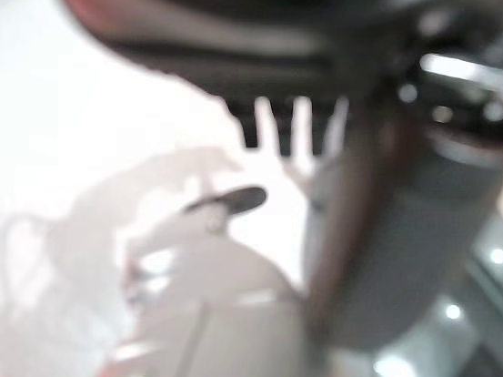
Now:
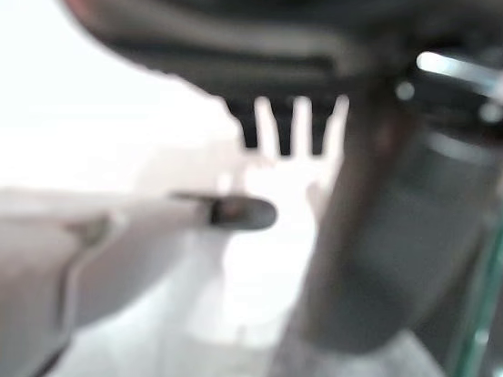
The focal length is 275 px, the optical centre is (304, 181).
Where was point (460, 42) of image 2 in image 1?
on the gripper
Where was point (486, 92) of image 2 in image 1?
on the gripper
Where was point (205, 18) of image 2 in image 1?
on the gripper
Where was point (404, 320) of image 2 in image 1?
on the gripper
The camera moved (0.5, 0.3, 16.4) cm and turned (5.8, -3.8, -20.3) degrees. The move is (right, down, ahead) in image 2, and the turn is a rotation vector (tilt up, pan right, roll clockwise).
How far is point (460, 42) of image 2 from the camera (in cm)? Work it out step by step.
In image 1: it moves with the camera, so can't triangulate
Estimated depth ~ 4.9 cm
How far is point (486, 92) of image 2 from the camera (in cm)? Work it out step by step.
In image 1: it moves with the camera, so can't triangulate
Estimated depth ~ 5.4 cm
